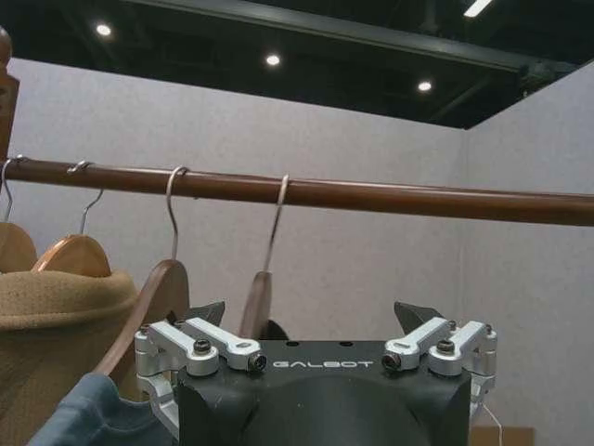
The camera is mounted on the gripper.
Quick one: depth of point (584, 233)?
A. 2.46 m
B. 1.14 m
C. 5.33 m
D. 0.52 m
B
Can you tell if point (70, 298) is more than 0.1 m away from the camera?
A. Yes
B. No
A
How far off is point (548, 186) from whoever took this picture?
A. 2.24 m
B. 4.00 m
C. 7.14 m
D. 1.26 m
D
